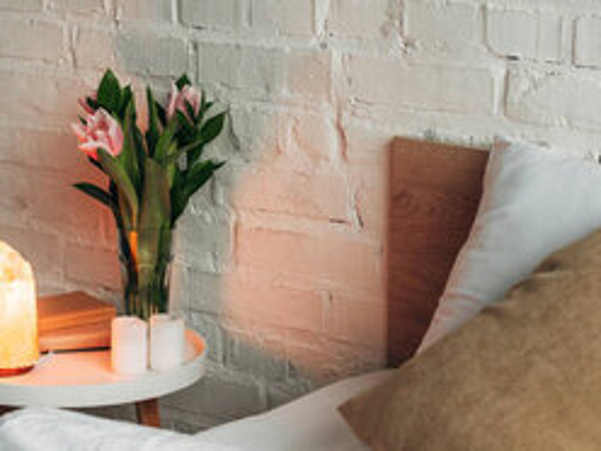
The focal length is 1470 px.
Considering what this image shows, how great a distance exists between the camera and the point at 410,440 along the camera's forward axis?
58.8 inches

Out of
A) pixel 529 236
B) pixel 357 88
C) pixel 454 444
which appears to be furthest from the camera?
pixel 357 88

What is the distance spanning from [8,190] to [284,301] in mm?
532

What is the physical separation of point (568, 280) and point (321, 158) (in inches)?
24.7

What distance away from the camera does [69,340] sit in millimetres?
2099

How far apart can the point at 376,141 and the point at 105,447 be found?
74 centimetres

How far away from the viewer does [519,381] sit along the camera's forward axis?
145 centimetres

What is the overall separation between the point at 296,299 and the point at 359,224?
167mm

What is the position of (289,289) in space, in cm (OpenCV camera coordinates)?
(-2, 10, 219)

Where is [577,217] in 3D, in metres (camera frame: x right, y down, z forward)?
(0.32, -0.01, 1.73)

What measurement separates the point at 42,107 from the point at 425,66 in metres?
0.67

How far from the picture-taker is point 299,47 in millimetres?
2083

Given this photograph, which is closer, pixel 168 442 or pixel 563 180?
pixel 168 442

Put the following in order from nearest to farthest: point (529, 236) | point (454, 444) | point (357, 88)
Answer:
1. point (454, 444)
2. point (529, 236)
3. point (357, 88)

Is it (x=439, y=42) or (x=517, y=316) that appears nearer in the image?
(x=517, y=316)

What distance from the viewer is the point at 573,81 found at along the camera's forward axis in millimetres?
1878

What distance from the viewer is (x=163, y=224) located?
6.85 ft

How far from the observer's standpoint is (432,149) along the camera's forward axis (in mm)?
1989

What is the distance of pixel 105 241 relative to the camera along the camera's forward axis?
91.8 inches

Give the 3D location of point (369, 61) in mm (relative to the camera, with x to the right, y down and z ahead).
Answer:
(94, -224, 2029)

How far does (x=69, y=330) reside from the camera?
212 cm

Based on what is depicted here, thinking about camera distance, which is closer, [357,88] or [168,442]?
[168,442]

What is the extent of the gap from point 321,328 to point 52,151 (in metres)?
0.53
